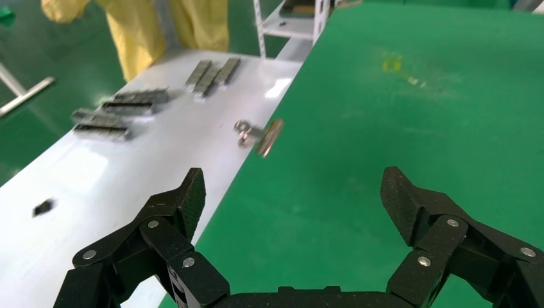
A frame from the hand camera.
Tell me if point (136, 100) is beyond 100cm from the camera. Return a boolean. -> false
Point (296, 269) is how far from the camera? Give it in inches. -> 11.1in
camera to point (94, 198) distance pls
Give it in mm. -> 470mm
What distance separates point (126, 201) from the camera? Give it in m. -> 0.464m
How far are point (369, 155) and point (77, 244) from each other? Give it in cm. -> 44.6cm
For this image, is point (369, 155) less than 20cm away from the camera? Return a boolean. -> false
